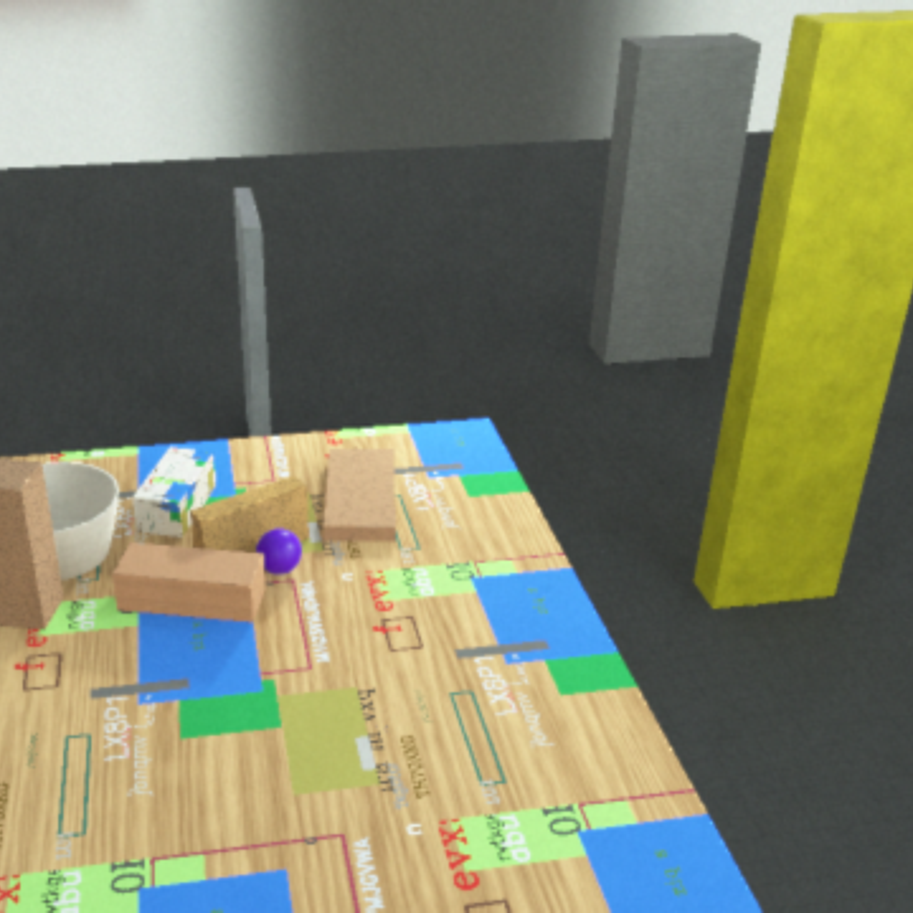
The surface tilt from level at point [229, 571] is 2°.
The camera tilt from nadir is 60°.
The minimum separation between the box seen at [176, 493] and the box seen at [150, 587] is 6.3 cm.
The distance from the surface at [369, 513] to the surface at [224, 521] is 13.6 cm.
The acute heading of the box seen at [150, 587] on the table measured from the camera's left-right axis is 4°.
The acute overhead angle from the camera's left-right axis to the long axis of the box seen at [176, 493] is 81°.
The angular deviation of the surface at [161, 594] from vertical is 0°.
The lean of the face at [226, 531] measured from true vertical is 0°.
